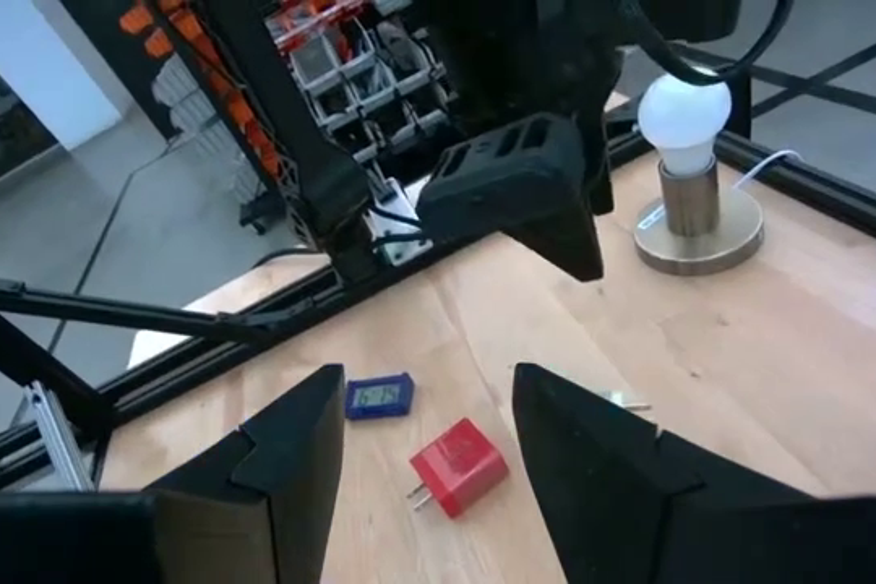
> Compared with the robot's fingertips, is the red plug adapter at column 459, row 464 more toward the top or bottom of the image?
Bottom.
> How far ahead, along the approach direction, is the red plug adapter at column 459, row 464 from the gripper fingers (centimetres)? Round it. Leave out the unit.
21
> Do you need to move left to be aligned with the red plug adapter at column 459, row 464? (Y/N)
N.
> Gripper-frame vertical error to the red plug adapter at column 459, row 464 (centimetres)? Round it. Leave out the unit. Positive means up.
-19
